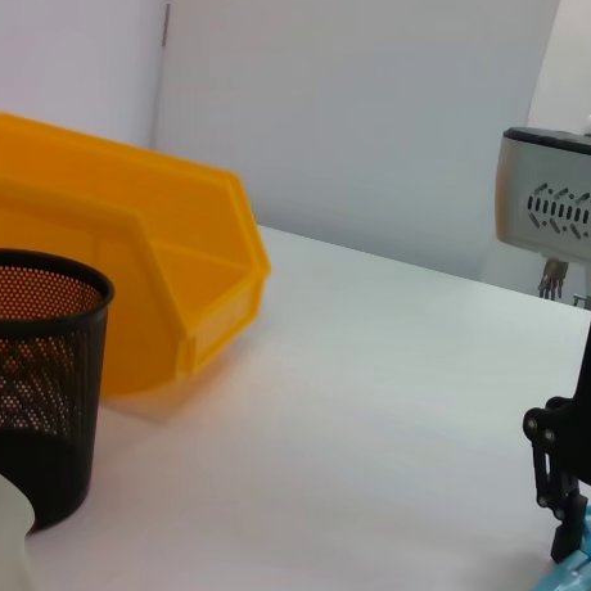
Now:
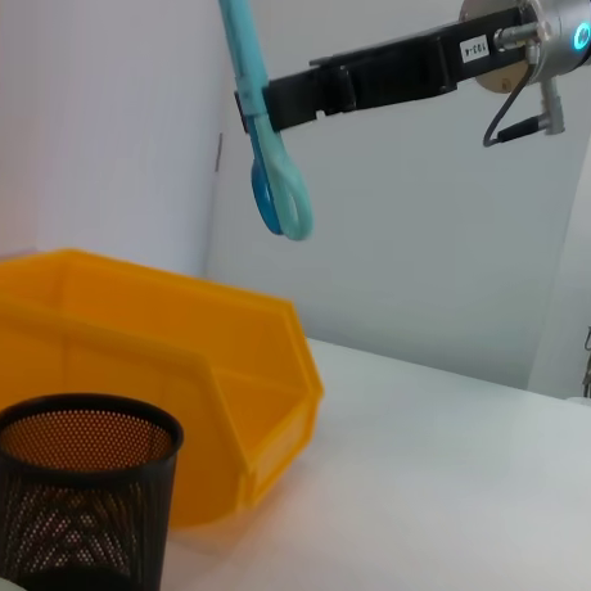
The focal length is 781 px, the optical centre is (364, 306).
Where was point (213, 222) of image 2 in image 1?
[161, 100]
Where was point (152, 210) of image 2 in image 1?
[92, 79]
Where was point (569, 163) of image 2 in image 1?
[532, 47]
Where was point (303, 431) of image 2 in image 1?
[248, 306]
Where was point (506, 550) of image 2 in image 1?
[447, 424]
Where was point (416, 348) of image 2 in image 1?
[370, 239]
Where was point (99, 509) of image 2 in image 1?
[25, 354]
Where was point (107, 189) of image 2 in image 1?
[41, 51]
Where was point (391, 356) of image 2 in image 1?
[344, 246]
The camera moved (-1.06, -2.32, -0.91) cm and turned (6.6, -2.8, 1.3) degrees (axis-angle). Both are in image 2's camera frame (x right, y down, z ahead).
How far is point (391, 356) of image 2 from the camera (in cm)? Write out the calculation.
Match in image 1: (344, 246)
Lens distortion: small
Corrected for the turn = (344, 246) rotated by (-6.6, 2.8, -1.3) degrees = (382, 336)
Disparity in y = 336 − 356 = -20 px
Pixels from centre = 336 − 306 = 30 px
Depth = (focal length × move down − pixels from centre × move ahead) / disparity = (781 × (-2.32) − 30 × (-0.91)) / (-20) = (-1811.92 − (-27.3)) / (-20) = -1784.62 / (-20) = 89.2 cm
